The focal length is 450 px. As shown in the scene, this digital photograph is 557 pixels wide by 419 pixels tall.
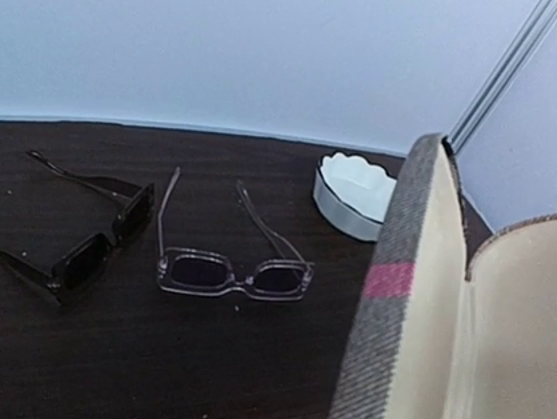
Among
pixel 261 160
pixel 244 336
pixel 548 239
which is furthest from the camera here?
pixel 261 160

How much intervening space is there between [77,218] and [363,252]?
32.6 centimetres

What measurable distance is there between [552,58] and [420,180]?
2.549 ft

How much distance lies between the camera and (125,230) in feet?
1.295

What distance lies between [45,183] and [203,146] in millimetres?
215

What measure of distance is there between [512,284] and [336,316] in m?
0.309

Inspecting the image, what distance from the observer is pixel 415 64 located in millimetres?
692

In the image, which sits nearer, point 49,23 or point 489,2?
point 49,23

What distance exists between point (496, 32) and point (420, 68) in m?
0.169

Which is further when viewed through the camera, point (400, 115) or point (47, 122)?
point (400, 115)

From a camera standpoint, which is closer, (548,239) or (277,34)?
(548,239)

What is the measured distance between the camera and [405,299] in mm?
88

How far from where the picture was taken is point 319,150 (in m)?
0.682

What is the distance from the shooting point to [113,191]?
1.461 feet

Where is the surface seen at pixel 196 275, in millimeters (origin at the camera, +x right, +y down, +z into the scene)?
(-72, 57, 386)

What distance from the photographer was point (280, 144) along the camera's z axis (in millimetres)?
653

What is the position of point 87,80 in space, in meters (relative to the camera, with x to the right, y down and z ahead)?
(-0.239, -0.165, 0.517)

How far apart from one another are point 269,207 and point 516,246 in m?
0.395

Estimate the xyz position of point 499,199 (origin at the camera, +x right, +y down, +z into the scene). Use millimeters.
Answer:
(419, -27, 785)

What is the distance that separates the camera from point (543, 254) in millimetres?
139

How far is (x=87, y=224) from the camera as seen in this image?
1.338ft

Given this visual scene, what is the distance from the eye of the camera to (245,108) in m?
0.640

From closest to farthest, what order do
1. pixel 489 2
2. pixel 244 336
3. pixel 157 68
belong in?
pixel 244 336 → pixel 157 68 → pixel 489 2
